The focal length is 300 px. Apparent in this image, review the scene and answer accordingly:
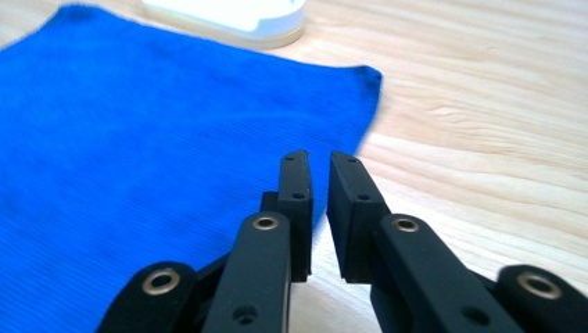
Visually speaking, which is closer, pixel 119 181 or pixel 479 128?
pixel 119 181

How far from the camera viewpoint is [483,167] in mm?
170

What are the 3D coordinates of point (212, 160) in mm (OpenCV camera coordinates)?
(-46, -3, 172)

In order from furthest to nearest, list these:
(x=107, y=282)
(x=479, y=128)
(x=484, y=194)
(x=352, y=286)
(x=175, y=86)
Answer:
(x=175, y=86)
(x=479, y=128)
(x=484, y=194)
(x=352, y=286)
(x=107, y=282)

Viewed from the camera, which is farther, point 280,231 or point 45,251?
point 45,251

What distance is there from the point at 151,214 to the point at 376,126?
13.8cm

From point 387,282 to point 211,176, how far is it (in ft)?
0.39

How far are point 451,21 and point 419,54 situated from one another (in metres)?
0.07

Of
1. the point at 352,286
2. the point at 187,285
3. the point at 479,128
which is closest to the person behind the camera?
the point at 187,285

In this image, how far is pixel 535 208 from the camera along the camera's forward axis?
15.4 centimetres

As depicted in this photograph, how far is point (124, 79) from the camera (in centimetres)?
22.0

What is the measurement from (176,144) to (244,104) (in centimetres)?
5.1

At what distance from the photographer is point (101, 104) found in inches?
8.05

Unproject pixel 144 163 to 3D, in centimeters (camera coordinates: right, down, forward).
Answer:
(-8.5, -0.2, 17.2)

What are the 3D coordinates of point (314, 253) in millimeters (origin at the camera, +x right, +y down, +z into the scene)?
(10, 41, 143)

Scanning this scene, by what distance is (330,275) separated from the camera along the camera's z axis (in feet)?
0.45

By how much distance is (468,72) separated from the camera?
225mm

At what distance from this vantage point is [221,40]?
10.12 inches

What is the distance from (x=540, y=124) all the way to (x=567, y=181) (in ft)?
0.15

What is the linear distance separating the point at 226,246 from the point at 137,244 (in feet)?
0.12

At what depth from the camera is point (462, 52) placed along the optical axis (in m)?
0.24

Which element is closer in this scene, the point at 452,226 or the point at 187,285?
the point at 187,285

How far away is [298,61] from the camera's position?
0.771ft
